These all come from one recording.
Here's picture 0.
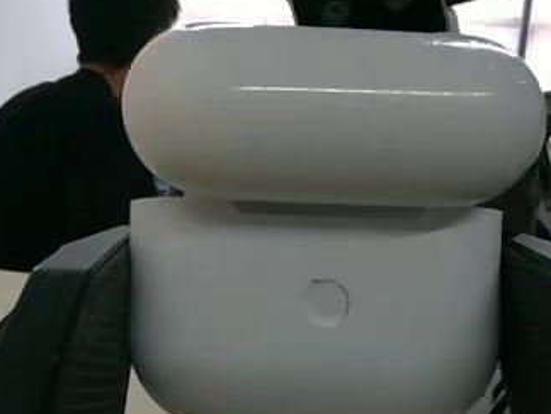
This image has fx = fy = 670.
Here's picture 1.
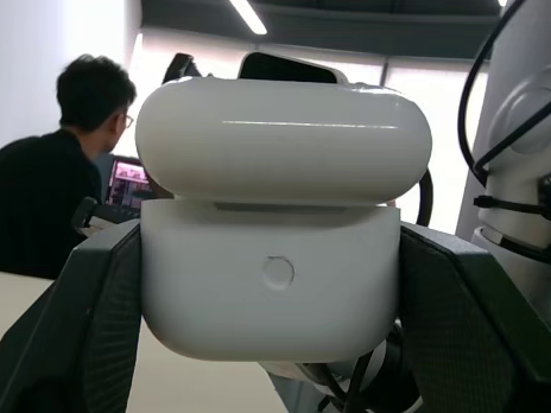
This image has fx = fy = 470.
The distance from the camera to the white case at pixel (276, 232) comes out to 0.088 meters.
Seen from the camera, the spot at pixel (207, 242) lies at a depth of 0.087 meters.
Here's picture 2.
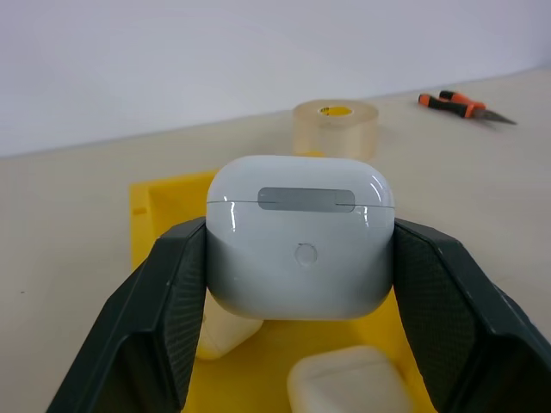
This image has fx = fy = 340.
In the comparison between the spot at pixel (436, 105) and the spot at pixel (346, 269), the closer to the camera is the spot at pixel (346, 269).
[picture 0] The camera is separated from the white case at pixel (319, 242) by 0.088 meters.
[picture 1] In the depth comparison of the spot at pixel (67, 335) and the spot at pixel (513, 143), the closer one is the spot at pixel (67, 335).
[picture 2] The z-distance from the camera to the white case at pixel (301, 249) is 0.088 meters.
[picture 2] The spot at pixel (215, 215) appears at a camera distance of 0.091 meters.
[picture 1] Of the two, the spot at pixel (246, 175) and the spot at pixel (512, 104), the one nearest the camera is the spot at pixel (246, 175).
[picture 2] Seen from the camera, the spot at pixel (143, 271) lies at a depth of 0.067 meters.
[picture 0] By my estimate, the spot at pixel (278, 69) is 0.080 meters from the camera.
